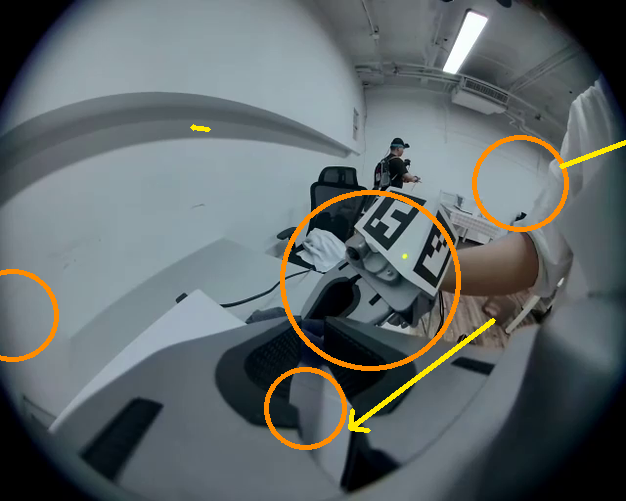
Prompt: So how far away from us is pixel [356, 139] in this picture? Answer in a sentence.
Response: The camera is 2.27 m from pixel [356, 139].

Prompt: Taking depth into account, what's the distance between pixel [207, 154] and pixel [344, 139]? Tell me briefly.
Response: Somewhere around 1.87 m.

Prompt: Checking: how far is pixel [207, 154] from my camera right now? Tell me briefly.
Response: 0.59 m from the camera.

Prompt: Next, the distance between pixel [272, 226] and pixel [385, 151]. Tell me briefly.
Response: Somewhere around 2.92 m.

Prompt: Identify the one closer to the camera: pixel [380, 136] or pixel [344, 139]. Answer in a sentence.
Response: It looks like pixel [344, 139] is nearer.

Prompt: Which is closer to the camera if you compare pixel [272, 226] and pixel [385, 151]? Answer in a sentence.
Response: I'd say pixel [272, 226].

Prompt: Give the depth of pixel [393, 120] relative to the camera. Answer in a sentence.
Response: That's 2.21 m.

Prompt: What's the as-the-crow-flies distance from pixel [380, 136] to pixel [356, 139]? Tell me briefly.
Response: roughly 0.72 m

